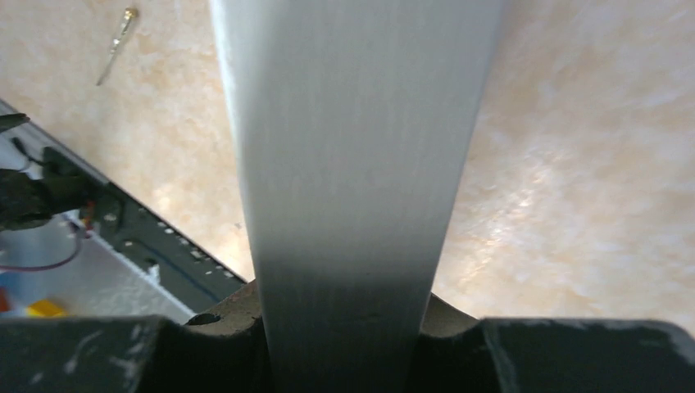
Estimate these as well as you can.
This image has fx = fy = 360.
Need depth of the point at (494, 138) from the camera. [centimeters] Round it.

36 centimeters

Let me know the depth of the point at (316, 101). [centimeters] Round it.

5 centimeters

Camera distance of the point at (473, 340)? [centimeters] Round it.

4 centimeters

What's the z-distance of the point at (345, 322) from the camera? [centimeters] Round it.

7 centimeters

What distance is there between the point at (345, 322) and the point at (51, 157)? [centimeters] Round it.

77 centimeters

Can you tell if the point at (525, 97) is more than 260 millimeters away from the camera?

yes

